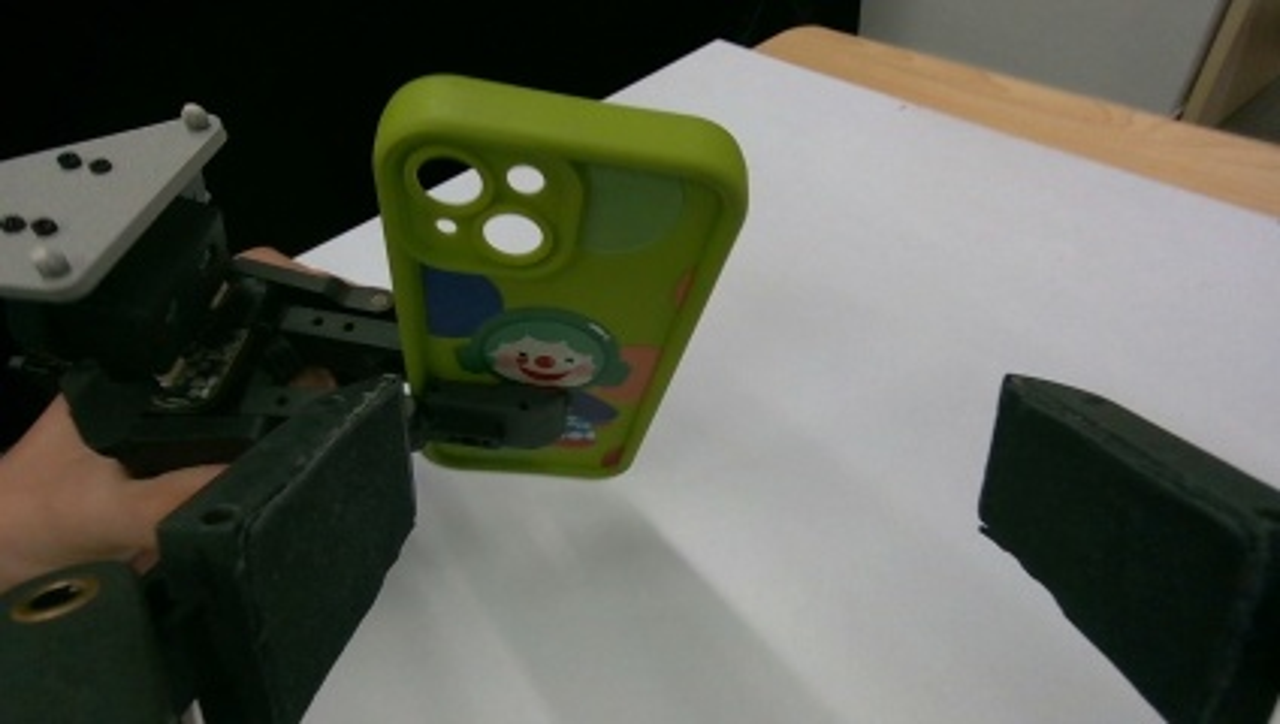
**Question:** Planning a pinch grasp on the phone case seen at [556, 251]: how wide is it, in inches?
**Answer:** 3.0 in

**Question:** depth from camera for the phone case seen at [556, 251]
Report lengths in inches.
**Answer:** 5.9 in

